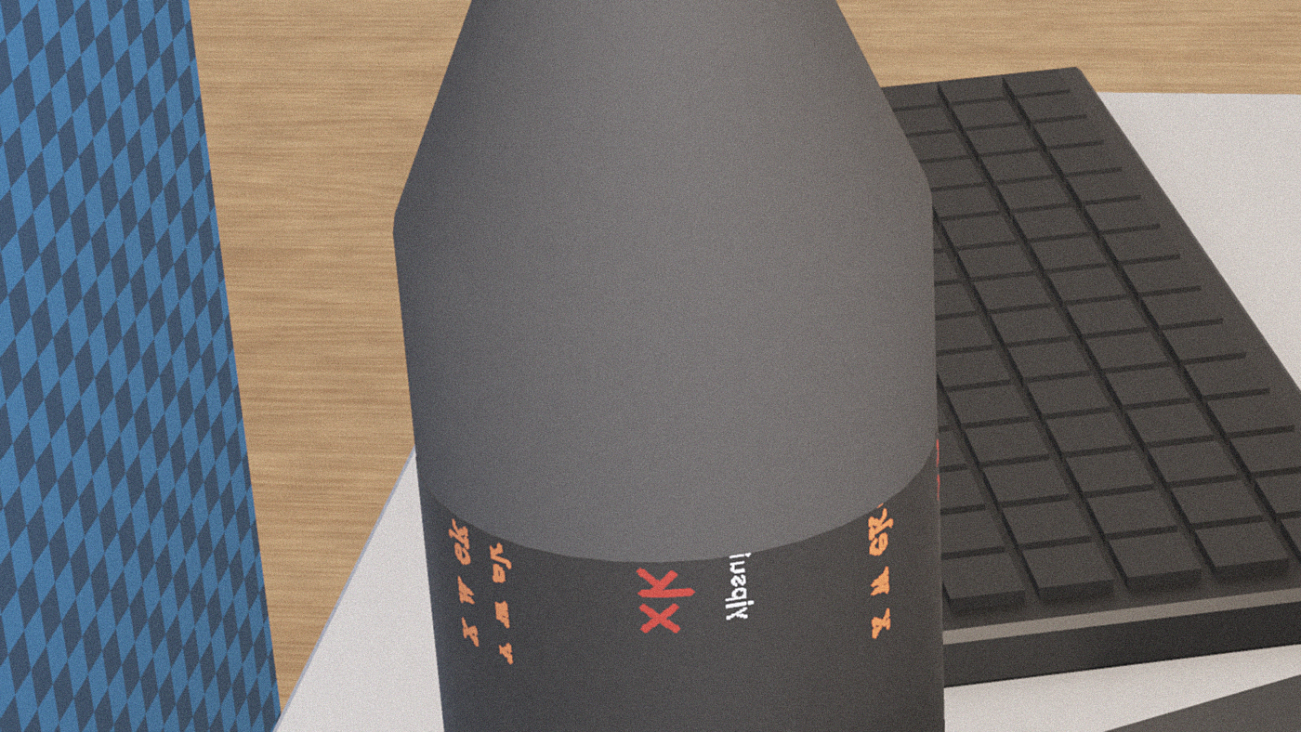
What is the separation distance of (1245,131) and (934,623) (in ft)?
1.610

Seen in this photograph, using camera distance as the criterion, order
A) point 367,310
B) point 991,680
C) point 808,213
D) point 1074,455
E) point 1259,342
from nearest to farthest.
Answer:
point 808,213 → point 991,680 → point 1074,455 → point 1259,342 → point 367,310

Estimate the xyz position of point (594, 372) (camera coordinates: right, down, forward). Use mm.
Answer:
(-7, 1, 438)

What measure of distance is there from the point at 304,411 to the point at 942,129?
5.629 feet

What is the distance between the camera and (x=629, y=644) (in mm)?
456

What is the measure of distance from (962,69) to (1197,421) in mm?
2415

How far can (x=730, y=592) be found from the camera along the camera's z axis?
0.452m

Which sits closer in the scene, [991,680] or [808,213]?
[808,213]

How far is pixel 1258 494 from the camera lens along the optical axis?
730 millimetres

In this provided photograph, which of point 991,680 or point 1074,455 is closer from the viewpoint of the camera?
point 991,680

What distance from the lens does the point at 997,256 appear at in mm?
842

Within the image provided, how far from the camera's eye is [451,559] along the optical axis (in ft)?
1.544

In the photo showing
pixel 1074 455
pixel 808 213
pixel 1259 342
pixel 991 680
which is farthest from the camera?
pixel 1259 342

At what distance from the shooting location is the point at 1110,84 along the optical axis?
309.2cm

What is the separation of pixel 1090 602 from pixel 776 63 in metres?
0.284

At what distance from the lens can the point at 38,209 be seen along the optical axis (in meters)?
0.908

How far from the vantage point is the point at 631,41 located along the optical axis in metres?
0.431

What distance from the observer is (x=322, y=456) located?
2.524 meters

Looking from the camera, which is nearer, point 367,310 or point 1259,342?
point 1259,342

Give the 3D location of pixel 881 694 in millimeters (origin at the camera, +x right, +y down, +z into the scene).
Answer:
(33, 47, 473)

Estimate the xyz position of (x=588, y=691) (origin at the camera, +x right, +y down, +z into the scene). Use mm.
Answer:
(-9, 45, 462)

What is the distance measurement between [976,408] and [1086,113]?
0.608ft

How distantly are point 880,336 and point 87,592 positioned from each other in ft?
1.788
